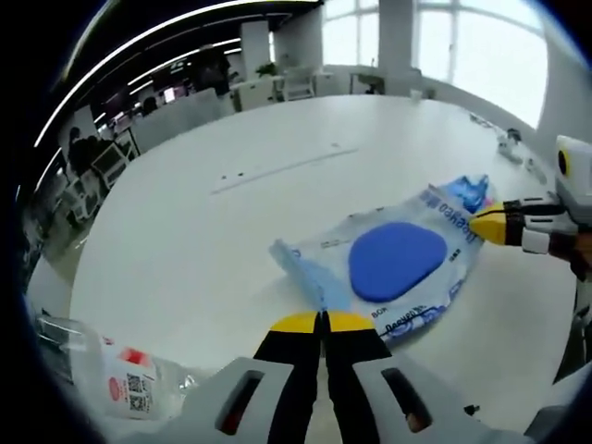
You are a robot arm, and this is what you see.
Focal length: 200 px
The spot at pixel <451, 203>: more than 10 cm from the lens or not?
yes

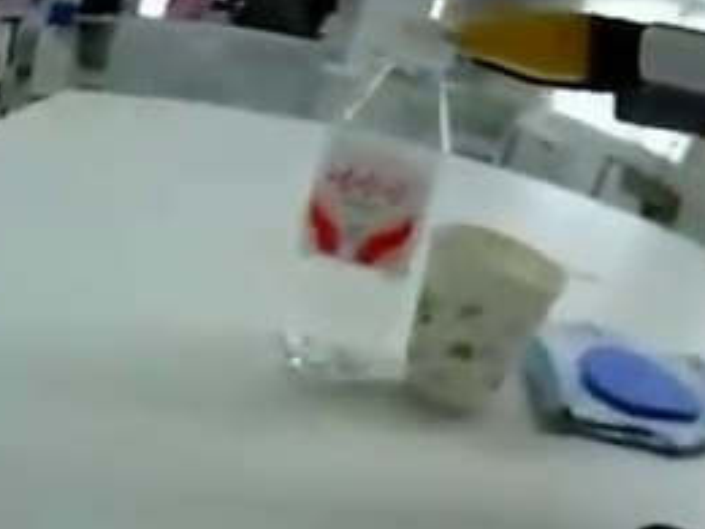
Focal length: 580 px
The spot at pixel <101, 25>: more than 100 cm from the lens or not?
yes

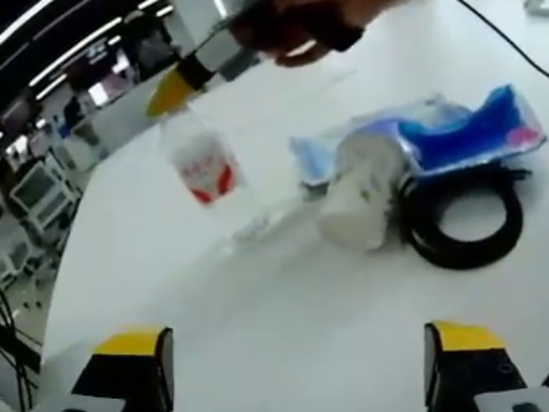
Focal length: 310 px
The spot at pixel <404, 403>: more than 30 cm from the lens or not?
no

